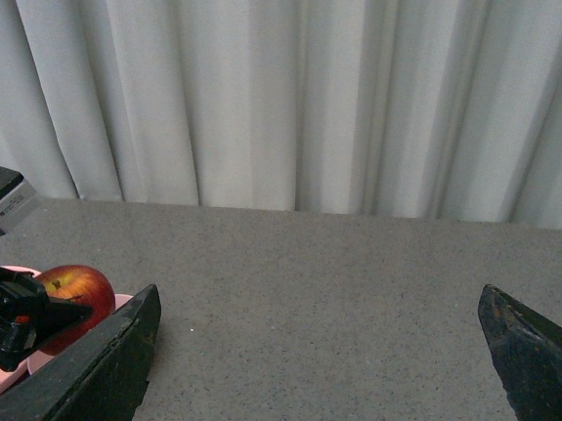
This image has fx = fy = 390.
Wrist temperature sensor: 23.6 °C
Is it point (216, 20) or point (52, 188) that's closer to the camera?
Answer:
point (216, 20)
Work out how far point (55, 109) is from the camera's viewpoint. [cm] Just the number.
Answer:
59
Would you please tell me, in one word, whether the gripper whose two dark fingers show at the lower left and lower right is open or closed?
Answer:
Open
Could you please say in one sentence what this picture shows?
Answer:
It shows a mostly empty grey surface in front of a pale curtain, with a red apple, something pink and a black mechanical device at the left edge.
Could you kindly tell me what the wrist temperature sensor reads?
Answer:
It reads 23.6 °C.
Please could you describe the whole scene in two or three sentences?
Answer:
A plain, speckled grey surface stretches back to a pale, pleated curtain. At the left edge, a black and silver mechanical device is next to a red apple, with pink container-like shapes around it. Two dark gripper fingers reach in from the lower left and lower right, with nothing between them but the bare surface.
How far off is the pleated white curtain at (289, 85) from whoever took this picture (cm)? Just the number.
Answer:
58
